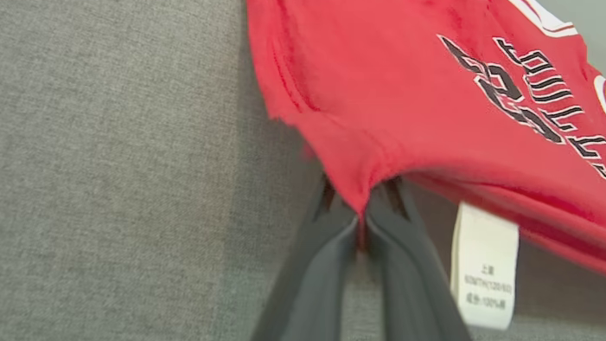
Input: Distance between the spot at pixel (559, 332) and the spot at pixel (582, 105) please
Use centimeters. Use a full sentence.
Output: Taking depth into account, the spot at pixel (559, 332) and the spot at pixel (582, 105) are 20.5 cm apart.
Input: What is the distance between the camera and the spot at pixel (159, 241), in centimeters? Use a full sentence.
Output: From where the picture was taken, the spot at pixel (159, 241) is about 17.4 cm away.
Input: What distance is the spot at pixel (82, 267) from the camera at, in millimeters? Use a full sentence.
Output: In this image, the depth of the spot at pixel (82, 267) is roughly 161 mm.
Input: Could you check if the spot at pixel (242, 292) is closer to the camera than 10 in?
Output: yes
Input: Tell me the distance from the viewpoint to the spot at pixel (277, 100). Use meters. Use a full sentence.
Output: From the viewpoint of this photo, the spot at pixel (277, 100) is 0.193 m away.
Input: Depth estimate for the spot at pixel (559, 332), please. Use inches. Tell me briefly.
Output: The spot at pixel (559, 332) sits 9.6 in from the camera.
